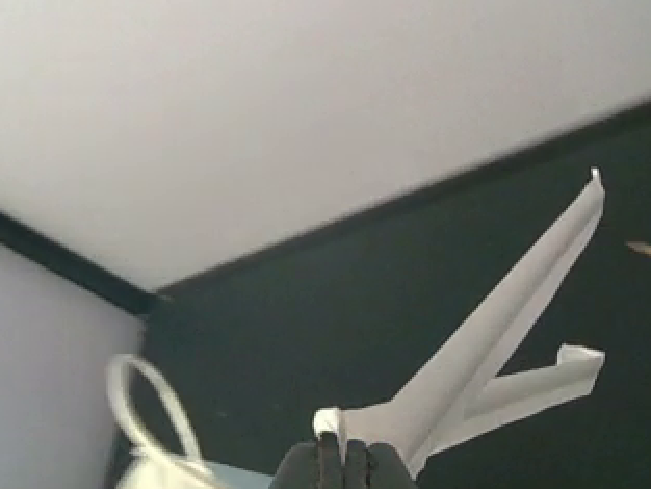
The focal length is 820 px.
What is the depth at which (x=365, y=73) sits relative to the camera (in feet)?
2.419

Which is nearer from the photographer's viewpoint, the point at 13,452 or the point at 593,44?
the point at 593,44

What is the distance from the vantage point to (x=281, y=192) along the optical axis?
2.990 feet

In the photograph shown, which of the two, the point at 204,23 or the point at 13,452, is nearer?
the point at 204,23

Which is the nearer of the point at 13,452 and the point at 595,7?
the point at 595,7

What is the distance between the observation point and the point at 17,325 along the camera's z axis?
3.361ft

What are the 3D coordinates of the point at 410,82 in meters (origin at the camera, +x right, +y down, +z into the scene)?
(0.078, -0.149, 0.741)

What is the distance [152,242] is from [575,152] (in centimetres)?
54.7

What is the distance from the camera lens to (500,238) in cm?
74.3

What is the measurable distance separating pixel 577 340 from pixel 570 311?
0.086 ft

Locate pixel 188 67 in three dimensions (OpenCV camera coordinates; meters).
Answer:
(-0.129, -0.167, 0.758)

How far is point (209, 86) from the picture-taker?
778 millimetres

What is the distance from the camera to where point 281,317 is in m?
0.905

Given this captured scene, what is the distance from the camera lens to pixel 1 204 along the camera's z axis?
3.291 ft

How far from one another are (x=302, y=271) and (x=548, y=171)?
307mm

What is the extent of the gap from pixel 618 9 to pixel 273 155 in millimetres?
372

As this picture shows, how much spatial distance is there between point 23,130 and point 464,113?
0.468m

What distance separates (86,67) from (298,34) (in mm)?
218

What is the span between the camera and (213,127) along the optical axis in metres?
0.830

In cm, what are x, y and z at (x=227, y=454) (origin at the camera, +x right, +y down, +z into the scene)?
(-10.2, 21.7, 85.7)

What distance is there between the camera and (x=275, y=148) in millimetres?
846
